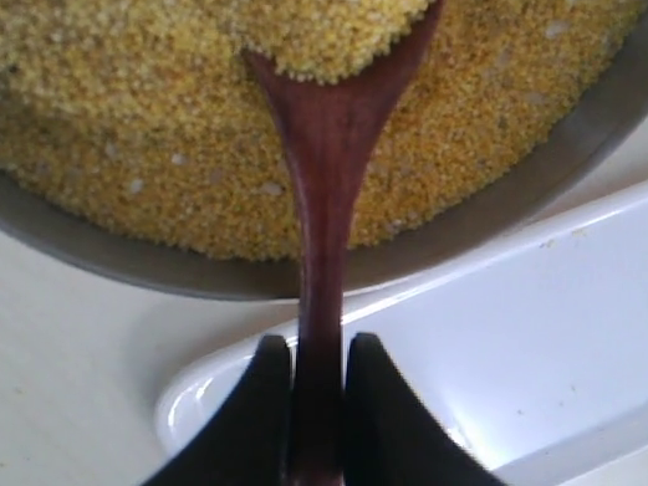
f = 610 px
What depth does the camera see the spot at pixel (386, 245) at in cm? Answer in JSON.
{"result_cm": 14.5}

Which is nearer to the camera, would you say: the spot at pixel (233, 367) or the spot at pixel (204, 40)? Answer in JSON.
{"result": "spot at pixel (204, 40)"}

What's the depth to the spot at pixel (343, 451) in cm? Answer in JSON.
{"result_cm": 10.8}

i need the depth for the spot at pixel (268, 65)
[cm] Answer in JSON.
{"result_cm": 10.5}

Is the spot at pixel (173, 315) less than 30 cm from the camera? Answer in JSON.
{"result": true}

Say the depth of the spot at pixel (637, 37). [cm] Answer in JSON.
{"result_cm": 12.5}

